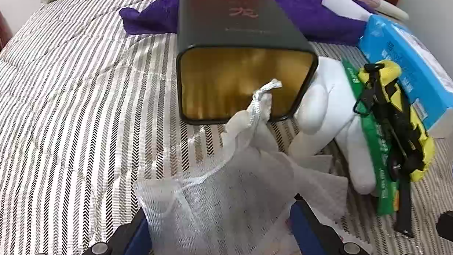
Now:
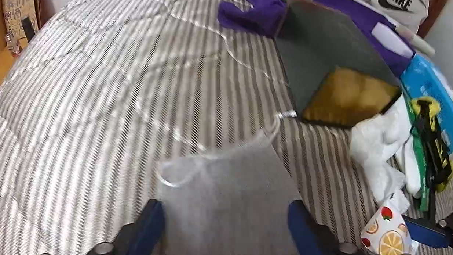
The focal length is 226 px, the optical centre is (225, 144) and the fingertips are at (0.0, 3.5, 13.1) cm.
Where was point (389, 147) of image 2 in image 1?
[311, 135]
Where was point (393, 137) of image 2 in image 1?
[310, 121]
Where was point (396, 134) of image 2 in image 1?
[315, 115]
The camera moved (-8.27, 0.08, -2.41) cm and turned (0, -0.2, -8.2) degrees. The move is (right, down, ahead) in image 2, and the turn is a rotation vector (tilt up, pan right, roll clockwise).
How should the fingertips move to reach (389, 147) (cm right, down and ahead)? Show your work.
Same point in image 1: (311, 135)
Lens distortion: too large to triangulate
Depth ≈ 15.4 cm
Right of the camera ≈ 13.8 cm
Down from the camera ≈ 0.2 cm
Offset = (right, down, depth) − fingertips = (13.8, 0.2, 15.4) − (0.0, 3.5, 13.1) = (13.8, -3.3, 2.3) cm
Would closing now pinch that exact spot? no
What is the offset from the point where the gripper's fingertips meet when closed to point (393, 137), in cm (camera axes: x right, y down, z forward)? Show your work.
Same point in image 1: (310, 121)
Lens distortion: too large to triangulate
Depth ≈ 14.4 cm
Right of the camera ≈ 13.4 cm
Down from the camera ≈ -0.6 cm
Offset = (right, down, depth) − fingertips = (13.4, -0.6, 14.4) − (0.0, 3.5, 13.1) = (13.4, -4.1, 1.3) cm
Would closing now pinch that exact spot? no
